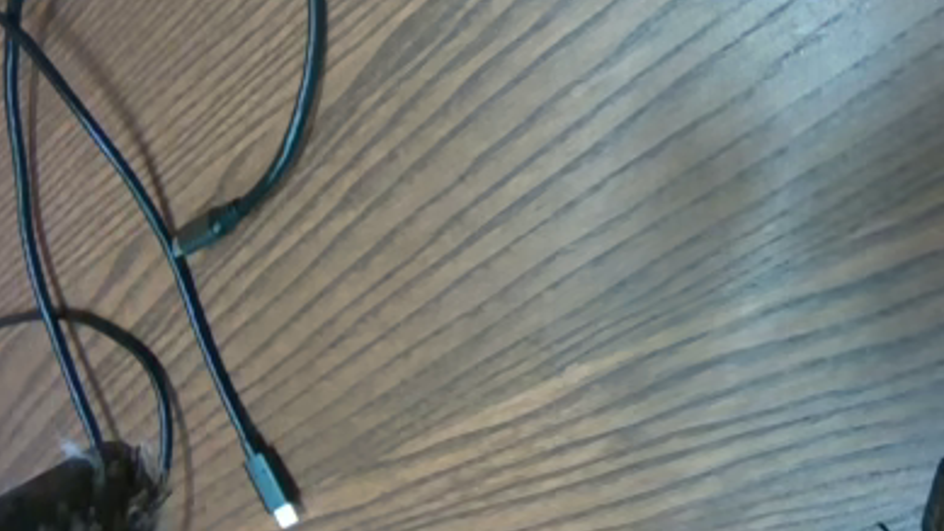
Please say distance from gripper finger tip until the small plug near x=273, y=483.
That's about 0.244 metres.
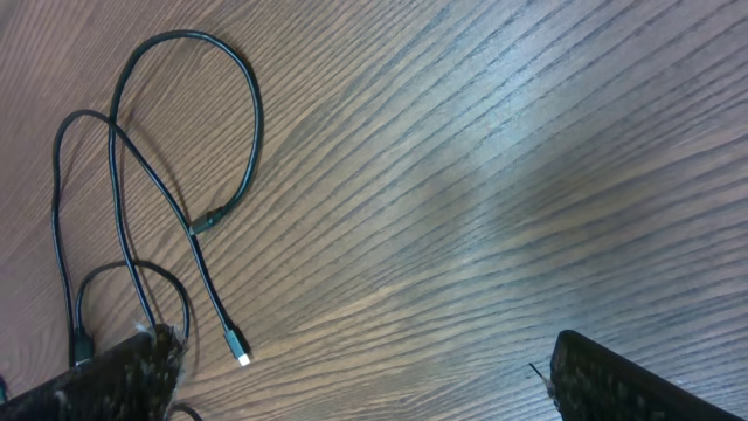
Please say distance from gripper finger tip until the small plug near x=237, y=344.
That's about 0.244 metres.
